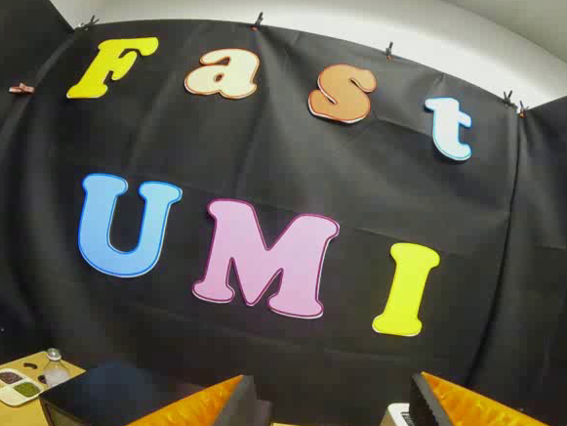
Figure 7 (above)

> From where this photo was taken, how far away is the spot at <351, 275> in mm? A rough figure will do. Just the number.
790
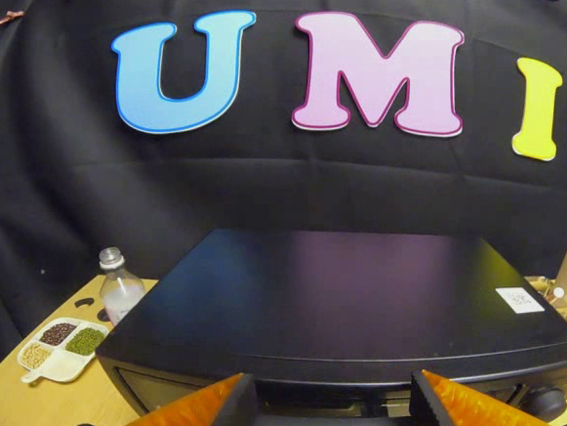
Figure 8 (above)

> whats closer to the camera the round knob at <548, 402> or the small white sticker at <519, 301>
round knob
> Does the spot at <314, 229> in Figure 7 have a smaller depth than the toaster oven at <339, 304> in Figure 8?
No
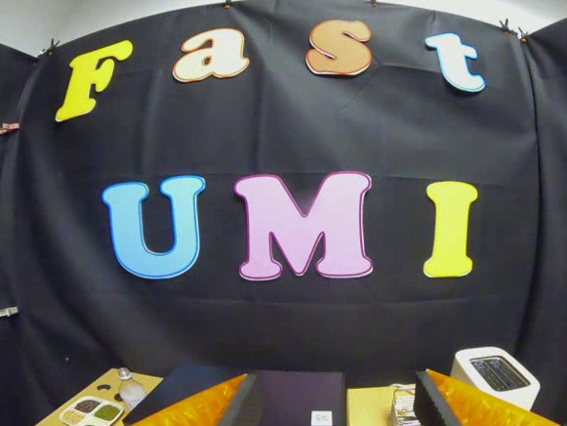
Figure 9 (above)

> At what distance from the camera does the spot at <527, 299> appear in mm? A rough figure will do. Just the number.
775
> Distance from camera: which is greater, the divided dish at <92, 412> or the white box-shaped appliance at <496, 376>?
divided dish
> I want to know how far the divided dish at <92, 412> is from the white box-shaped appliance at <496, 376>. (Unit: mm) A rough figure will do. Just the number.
907
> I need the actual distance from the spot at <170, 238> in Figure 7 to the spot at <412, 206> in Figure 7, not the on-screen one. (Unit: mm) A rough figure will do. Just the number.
666
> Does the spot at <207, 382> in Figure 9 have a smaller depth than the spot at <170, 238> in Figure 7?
Yes
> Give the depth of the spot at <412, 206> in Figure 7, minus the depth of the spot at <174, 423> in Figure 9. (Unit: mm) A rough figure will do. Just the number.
742
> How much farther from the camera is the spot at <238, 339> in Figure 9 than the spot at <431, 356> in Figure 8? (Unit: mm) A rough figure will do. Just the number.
718
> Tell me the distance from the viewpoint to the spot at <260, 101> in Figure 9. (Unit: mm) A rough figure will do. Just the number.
889
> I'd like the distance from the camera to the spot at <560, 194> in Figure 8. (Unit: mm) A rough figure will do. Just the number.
580
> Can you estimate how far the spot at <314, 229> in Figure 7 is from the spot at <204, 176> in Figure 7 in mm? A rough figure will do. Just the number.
343
